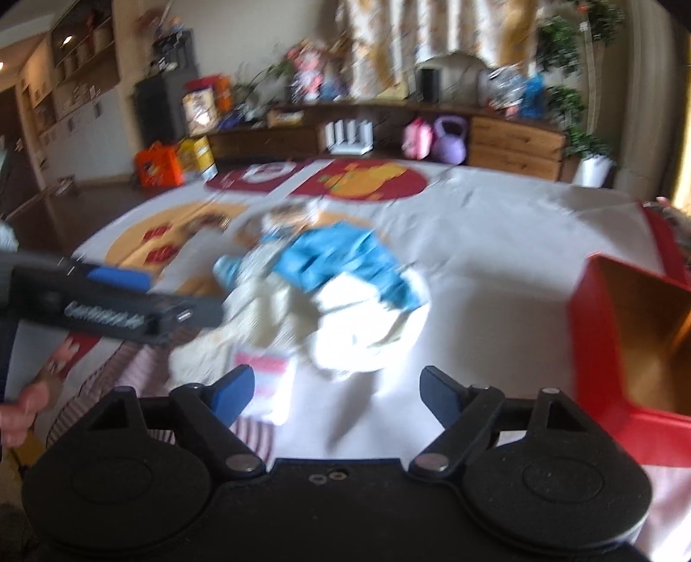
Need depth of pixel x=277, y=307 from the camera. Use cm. 25 centimeters
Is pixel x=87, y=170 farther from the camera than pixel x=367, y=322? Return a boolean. True
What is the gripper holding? Nothing; its jaws are open and empty.
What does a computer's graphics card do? It processes and produces the images shown on the screen.
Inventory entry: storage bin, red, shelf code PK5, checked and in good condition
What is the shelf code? PK5
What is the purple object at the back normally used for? Weight training; it looks like a kettlebell.
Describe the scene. A table with a white, red and yellow patterned cover holds a pile of white and blue cloth, with a small pink and white packet in front and a red container on the right. Black gripper parts with blue tips fill the bottom of the view. Behind the table are a wooden cabinet with assorted items on it, floral curtains and a green plant.
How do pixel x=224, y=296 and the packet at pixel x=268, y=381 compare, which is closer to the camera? The packet at pixel x=268, y=381
